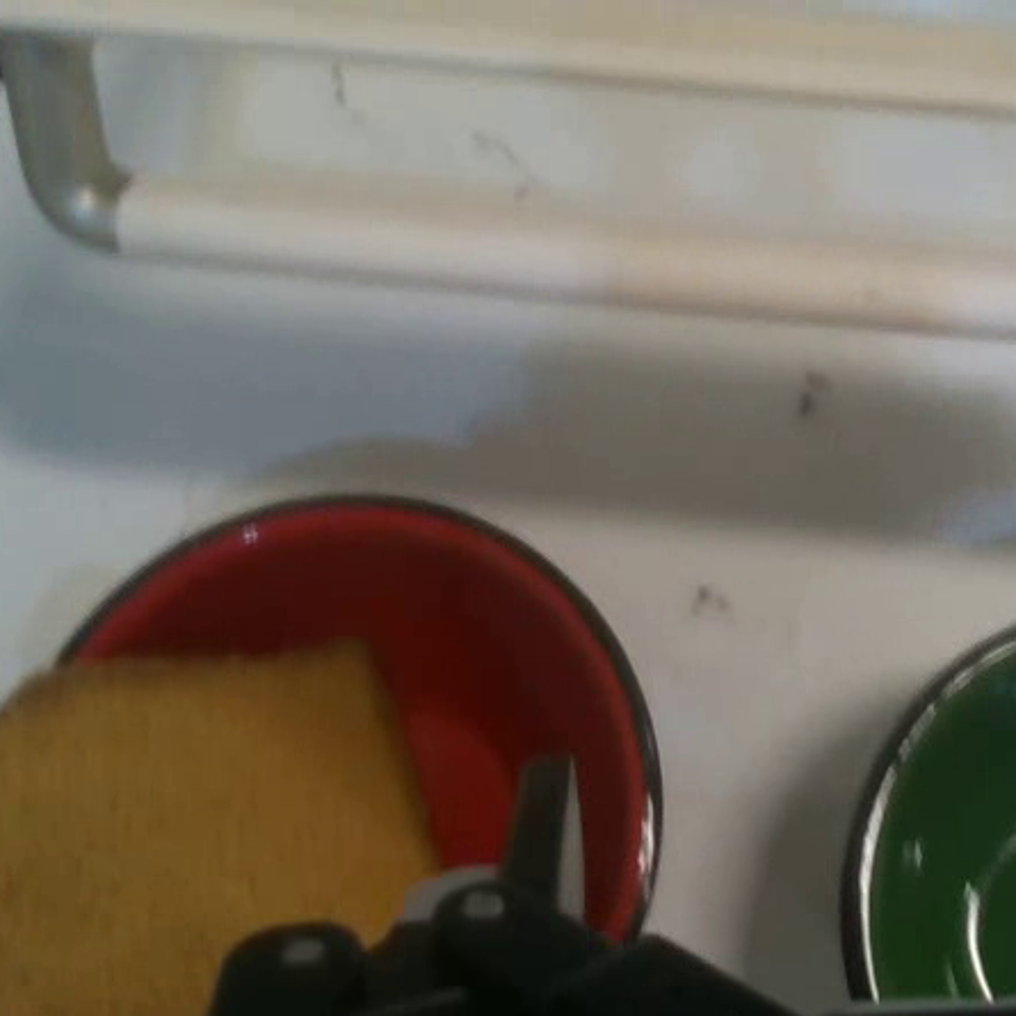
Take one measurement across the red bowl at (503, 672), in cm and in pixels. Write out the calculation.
True size ≈ 13.2 cm
Opposite edges: (182, 543), (660, 796)
Size in pixels = √((660 - 182)² + (796 - 543)²) = 541 px
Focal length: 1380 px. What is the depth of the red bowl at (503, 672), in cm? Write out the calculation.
Distance = focal length · true size / size in pixels = 1380 · 13.2 / 541 = 33.7 cm
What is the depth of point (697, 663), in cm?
39.4
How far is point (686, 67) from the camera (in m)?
0.280
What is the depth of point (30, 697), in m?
0.314
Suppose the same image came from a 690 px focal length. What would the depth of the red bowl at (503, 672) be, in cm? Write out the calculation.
Distance = focal length · true size / size in pixels = 690 · 13.2 / 541 = 16.8 cm
